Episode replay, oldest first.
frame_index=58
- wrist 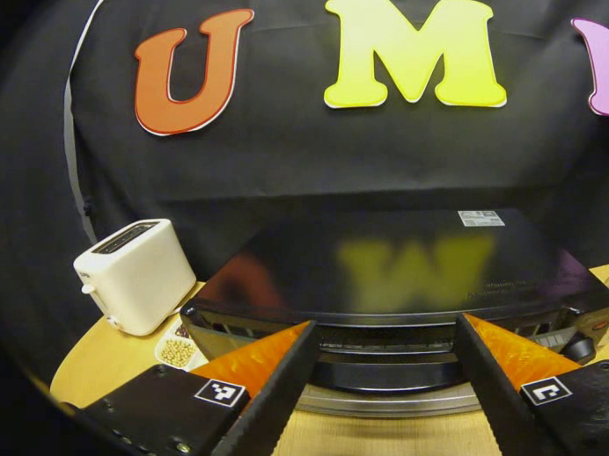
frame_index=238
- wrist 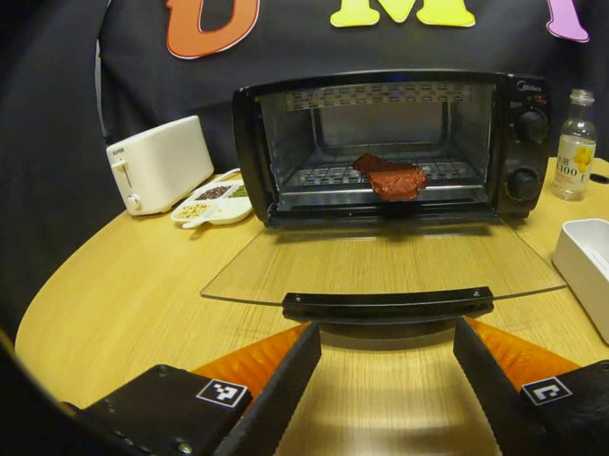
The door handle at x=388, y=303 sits 6.3 inches from the camera.
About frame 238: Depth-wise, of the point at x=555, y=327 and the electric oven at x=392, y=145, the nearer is the point at x=555, y=327.
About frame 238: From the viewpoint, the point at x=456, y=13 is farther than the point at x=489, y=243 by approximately 5.2 inches.
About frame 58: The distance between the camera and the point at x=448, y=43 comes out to 13.5 inches.
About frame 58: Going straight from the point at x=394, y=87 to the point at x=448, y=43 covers 5.8 inches.
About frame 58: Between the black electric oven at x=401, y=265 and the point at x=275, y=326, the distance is 4.0 inches.
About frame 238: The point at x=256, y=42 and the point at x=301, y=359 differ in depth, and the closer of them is the point at x=301, y=359.
